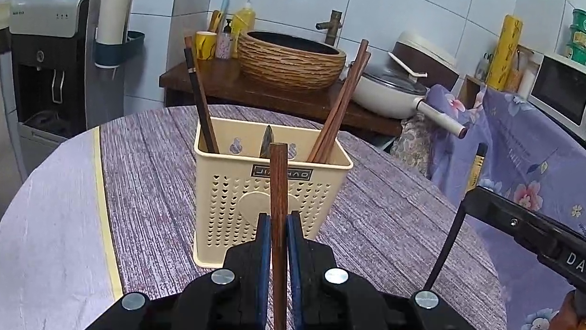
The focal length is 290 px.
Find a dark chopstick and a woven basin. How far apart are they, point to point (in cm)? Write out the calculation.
Dark chopstick: pixel (199, 98), depth ≈ 25.8 cm
Woven basin: pixel (291, 59), depth ≈ 83.8 cm
Difference in the image plane ≈ 23.9 cm
Depth difference = 83.8 - 25.8 = 58.0 cm
Distance = √(difference in the image plane² + depth difference²) = √(23.9² + 58.0²) = 62.7 cm
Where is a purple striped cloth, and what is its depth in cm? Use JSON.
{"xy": [396, 231], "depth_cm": 42.7}
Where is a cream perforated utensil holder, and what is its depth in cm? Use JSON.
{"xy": [234, 205], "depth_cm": 26.0}
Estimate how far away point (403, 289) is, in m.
0.32
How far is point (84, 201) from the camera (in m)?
0.33
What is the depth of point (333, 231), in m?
0.40
